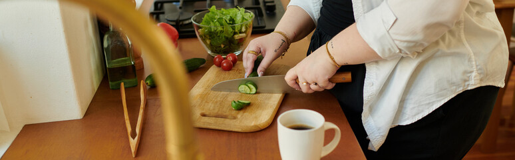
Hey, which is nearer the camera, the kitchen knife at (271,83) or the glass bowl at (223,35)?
kitchen knife

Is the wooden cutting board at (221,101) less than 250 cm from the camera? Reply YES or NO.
YES.

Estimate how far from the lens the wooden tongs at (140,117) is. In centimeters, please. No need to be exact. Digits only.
161

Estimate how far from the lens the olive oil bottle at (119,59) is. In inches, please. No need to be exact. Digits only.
70

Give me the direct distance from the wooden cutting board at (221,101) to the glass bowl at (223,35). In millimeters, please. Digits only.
354

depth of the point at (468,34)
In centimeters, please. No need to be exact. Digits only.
158

